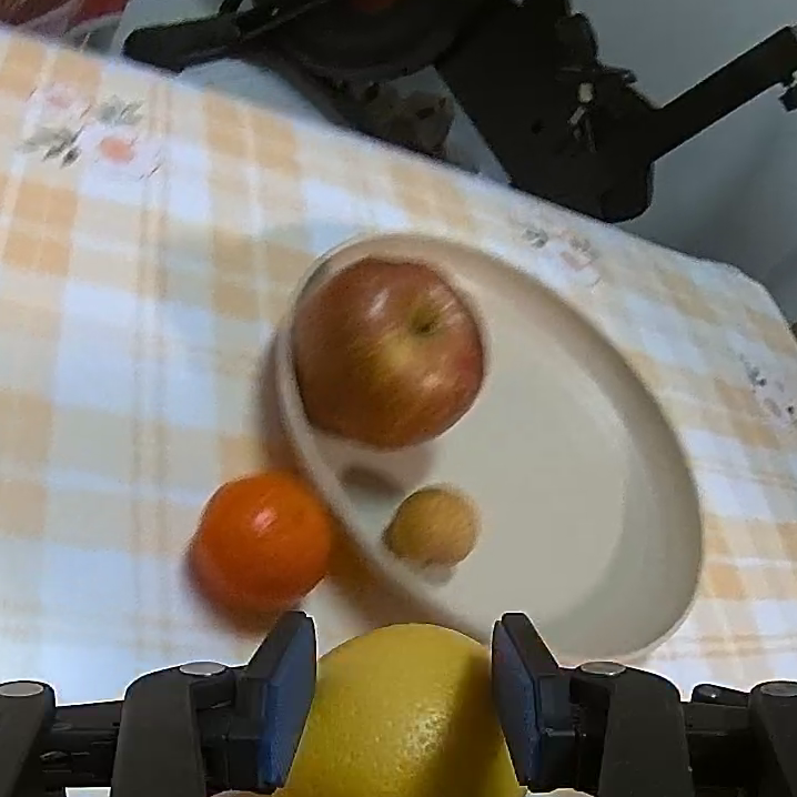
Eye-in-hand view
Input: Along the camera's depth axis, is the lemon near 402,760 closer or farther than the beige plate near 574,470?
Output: Closer
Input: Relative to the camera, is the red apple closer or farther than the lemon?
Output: Farther
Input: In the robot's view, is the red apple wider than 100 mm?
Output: No
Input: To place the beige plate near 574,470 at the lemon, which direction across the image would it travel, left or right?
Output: Left
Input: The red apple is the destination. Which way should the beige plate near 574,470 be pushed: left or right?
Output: Left
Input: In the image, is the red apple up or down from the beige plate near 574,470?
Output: Up
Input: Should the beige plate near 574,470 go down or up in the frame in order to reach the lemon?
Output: Down
